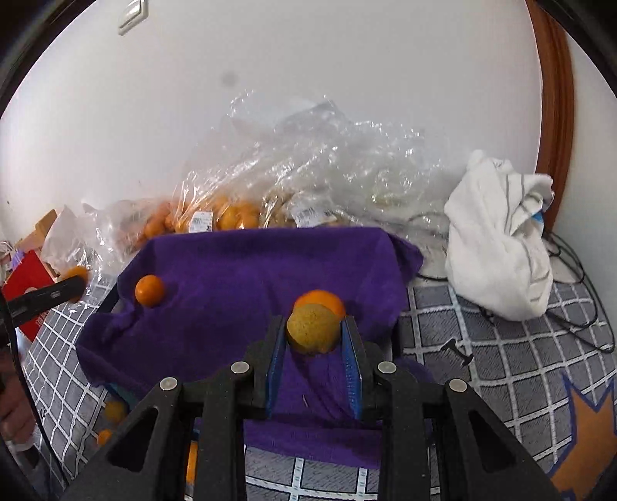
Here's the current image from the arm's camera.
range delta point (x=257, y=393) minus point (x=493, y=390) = -5.9 cm.
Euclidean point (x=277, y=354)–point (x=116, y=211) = 43.8 cm.
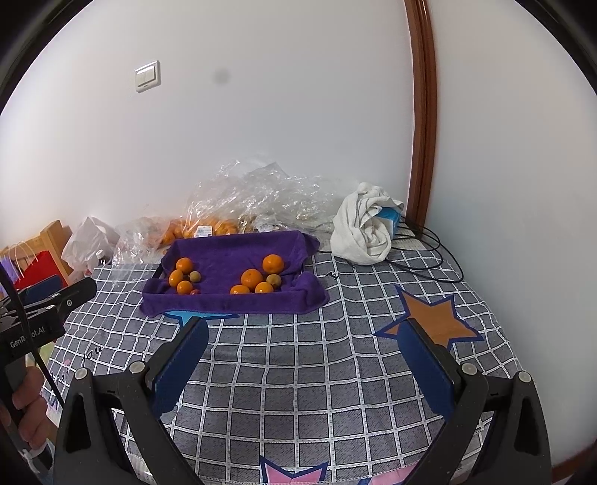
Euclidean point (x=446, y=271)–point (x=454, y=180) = 24.5 cm.
